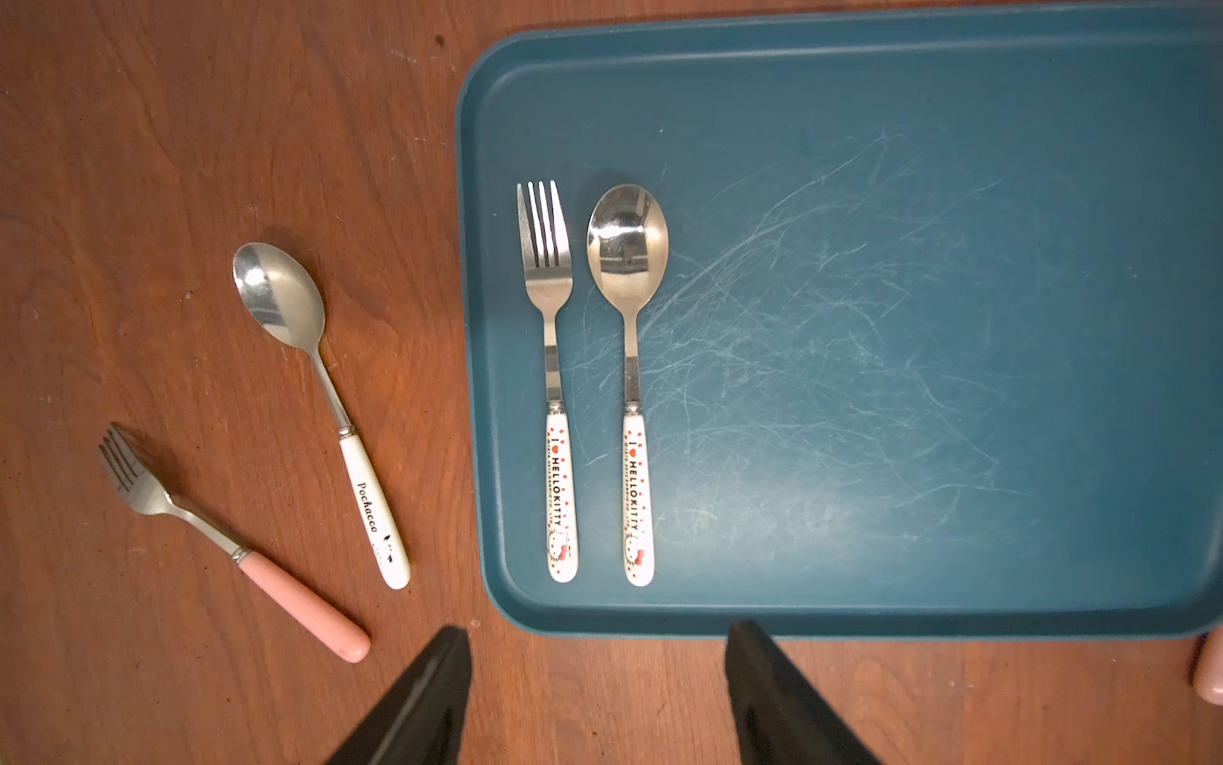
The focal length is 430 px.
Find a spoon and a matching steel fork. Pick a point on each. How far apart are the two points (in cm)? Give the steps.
Spoon: pixel (626, 234), depth ≈ 18.6 cm
Matching steel fork: pixel (541, 224), depth ≈ 20.2 cm
Difference across the image ≈ 4.0 cm
Depth difference = 20.2 - 18.6 = 1.6 cm
Total distance = √(difference across the image² + depth difference²) = √(4.0² + 1.6²) = 4.3 cm
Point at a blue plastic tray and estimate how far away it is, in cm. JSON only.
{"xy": [932, 320], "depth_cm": 20.4}
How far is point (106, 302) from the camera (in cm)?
21.9
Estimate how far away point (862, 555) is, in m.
0.220
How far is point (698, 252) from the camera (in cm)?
20.3
